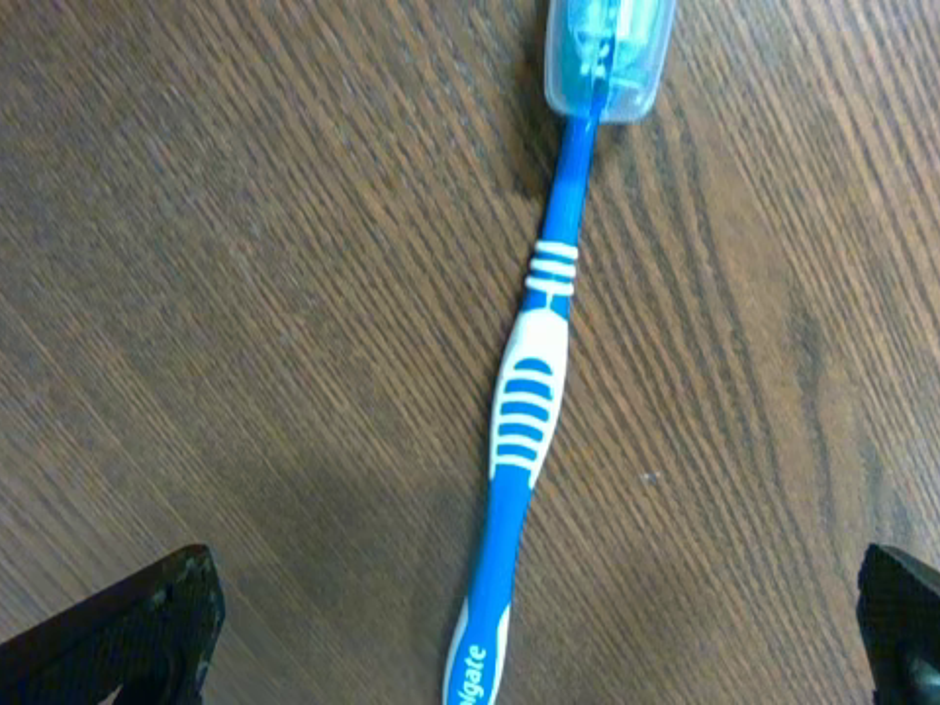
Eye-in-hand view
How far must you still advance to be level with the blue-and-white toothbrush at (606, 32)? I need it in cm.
Around 4.1cm

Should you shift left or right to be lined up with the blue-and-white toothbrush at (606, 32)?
Right

